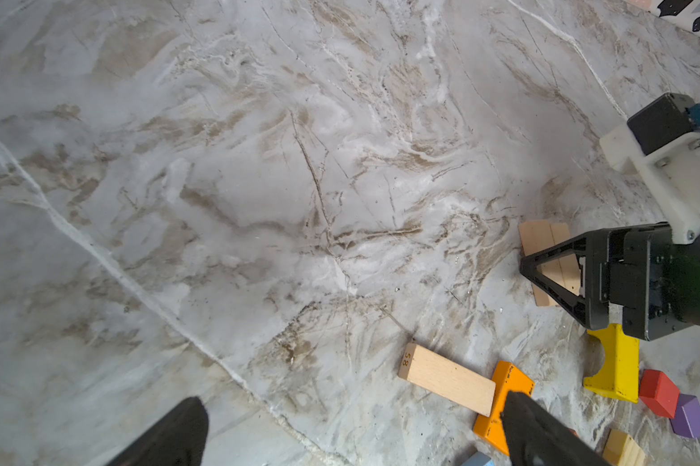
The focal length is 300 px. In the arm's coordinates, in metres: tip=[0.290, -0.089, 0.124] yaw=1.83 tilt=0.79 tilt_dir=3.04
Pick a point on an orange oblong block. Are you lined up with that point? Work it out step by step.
Orange oblong block: at (509, 379)
Where the gripper would land if lowered vertically: (293, 371)
Offset right in the picture ≈ 0.170 m
Offset up in the picture ≈ -0.011 m
Picture right, in the arm's axes = (cos(yaw), sin(yaw)) = (cos(1.83), sin(1.83)) = (-0.256, 0.967)
Picture up, in the arm's axes = (-sin(yaw), cos(yaw)) = (-0.967, -0.256)
Move = offset right * picture right + offset up * picture up = 0.170 * (-0.256, 0.967) + (-0.011) * (-0.967, -0.256) = (-0.033, 0.167) m
Goal = tip + move = (0.290, -0.089) + (-0.033, 0.167) = (0.257, 0.078) m
Length of the move = sqrt((-0.033)^2 + 0.167^2) = 0.170 m
Lined up (within 0.02 m)? 0.170 >= 0.02, so no
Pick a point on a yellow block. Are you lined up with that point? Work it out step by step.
Yellow block: at (613, 382)
Where the gripper would land if lowered vertically: (293, 371)
Offset right in the picture ≈ 0.272 m
Offset up in the picture ≈ -0.017 m
Picture right, in the arm's axes = (cos(yaw), sin(yaw)) = (cos(1.83), sin(1.83)) = (-0.256, 0.967)
Picture up, in the arm's axes = (-sin(yaw), cos(yaw)) = (-0.967, -0.256)
Move = offset right * picture right + offset up * picture up = 0.272 * (-0.256, 0.967) + (-0.017) * (-0.967, -0.256) = (-0.053, 0.267) m
Goal = tip + move = (0.290, -0.089) + (-0.053, 0.267) = (0.237, 0.178) m
Length of the move = sqrt((-0.053)^2 + 0.267^2) = 0.272 m
Lined up (within 0.02 m)? 0.272 >= 0.02, so no
